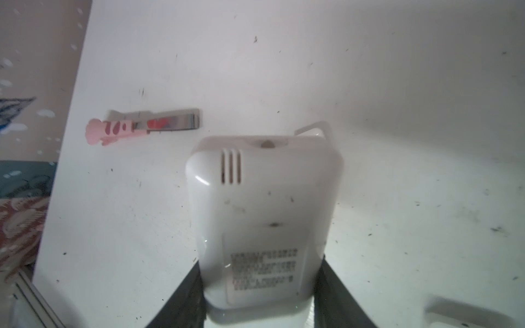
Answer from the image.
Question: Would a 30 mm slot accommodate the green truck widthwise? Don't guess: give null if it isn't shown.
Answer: null

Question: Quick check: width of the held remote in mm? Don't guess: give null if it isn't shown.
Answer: The physical width of the held remote comes out to 51 mm.

